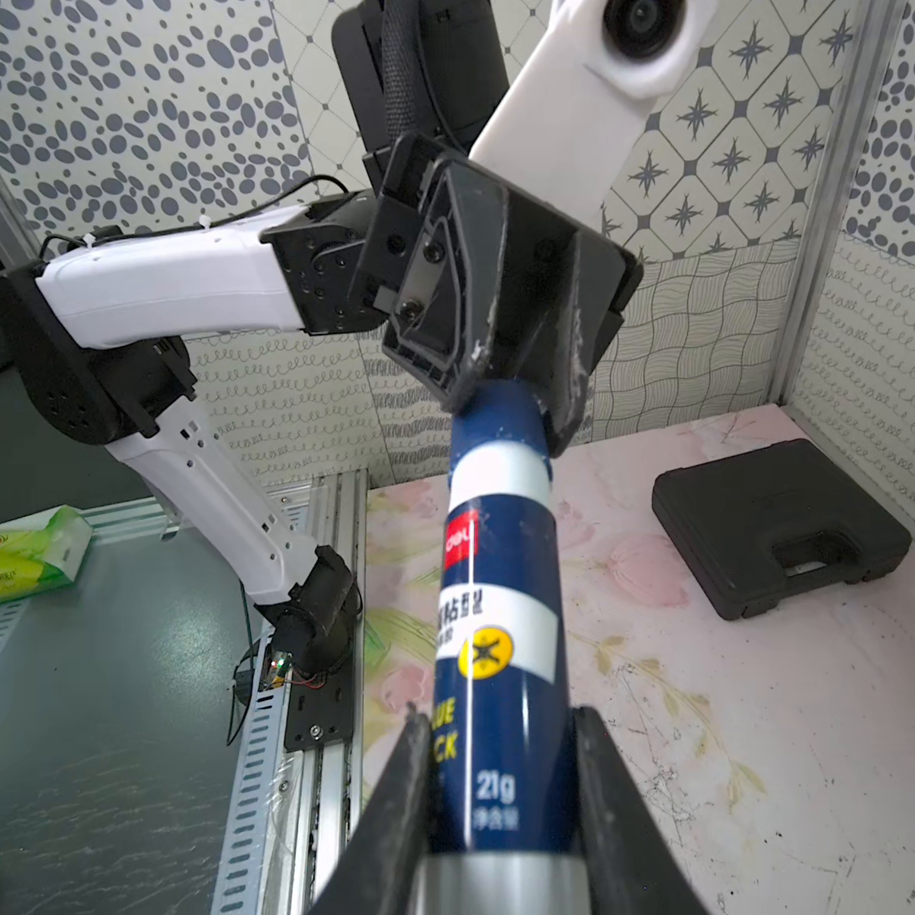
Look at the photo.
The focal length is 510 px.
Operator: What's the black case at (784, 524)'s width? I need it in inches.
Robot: About 9.5 in.
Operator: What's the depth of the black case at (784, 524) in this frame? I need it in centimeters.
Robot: About 60.8 cm.
